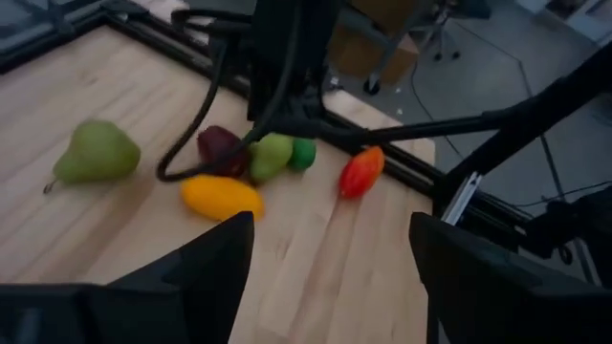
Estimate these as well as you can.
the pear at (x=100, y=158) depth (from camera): 36.7 centimetres
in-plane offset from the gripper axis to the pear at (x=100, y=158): 25.9 centimetres left, 5.1 centimetres down
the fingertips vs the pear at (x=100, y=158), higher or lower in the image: lower
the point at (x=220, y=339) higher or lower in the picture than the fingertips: lower
